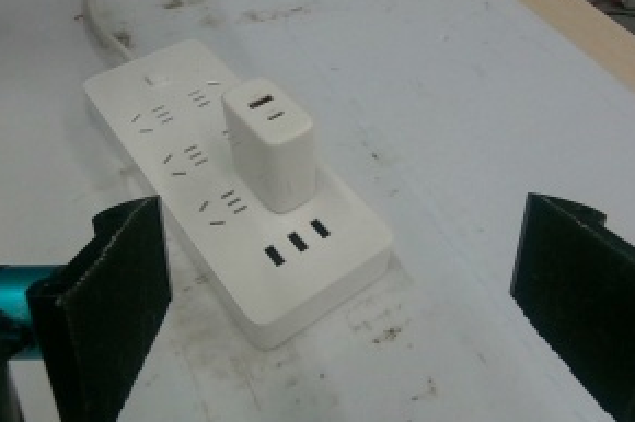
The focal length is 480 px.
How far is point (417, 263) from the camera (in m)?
0.27
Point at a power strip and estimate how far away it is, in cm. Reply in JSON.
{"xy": [290, 261], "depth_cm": 23.1}
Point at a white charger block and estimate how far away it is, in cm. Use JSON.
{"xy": [270, 125], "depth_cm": 21.3}
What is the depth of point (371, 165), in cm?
30.7
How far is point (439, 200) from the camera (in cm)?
29.1
